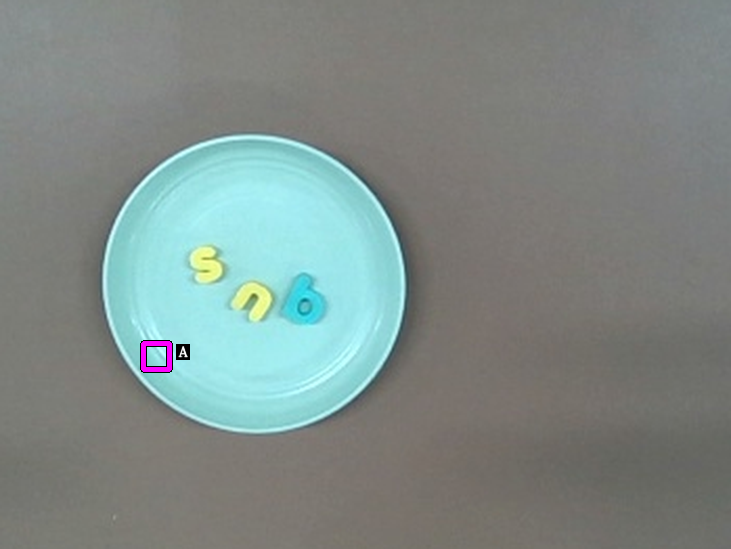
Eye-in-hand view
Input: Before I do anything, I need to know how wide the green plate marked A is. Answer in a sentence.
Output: The green plate marked A has a width of 20.1 cm.
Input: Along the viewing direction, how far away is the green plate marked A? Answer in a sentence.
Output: The green plate marked A appears at a camera distance of 55.8 cm.
